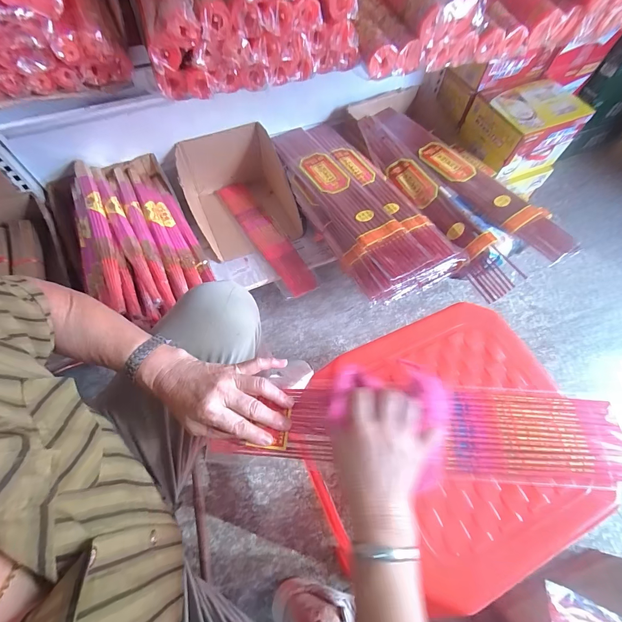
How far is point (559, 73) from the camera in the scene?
1.162m

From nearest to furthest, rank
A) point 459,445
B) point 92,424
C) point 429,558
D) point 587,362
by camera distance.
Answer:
point 92,424, point 429,558, point 459,445, point 587,362

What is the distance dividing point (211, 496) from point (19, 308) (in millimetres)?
605

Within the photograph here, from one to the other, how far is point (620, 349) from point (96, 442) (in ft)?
4.321

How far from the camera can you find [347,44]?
421 mm

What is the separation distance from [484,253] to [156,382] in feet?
2.531

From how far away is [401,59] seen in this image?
45.1 cm

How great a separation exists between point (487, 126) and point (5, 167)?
1.312 metres

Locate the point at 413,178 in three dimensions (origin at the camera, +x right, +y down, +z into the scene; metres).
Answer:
(0.294, -0.380, 0.908)

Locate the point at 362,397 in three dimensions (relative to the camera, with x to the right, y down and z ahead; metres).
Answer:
(0.055, 0.093, 0.339)

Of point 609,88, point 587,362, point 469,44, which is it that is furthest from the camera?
point 609,88

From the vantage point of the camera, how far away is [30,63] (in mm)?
361

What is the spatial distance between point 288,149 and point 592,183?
4.471 ft

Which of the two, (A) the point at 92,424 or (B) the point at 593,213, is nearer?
(A) the point at 92,424

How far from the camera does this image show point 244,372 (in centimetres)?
37.2

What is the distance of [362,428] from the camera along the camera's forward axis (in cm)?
31.4

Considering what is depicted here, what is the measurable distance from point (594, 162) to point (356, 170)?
134.1 cm

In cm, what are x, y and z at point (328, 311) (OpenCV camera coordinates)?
(5.4, 0.2, 97.7)

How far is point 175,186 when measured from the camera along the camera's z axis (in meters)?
0.879

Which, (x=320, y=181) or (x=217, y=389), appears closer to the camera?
(x=217, y=389)

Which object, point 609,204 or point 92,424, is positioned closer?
point 92,424

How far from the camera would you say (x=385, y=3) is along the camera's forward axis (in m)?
0.474

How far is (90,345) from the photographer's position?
0.364m
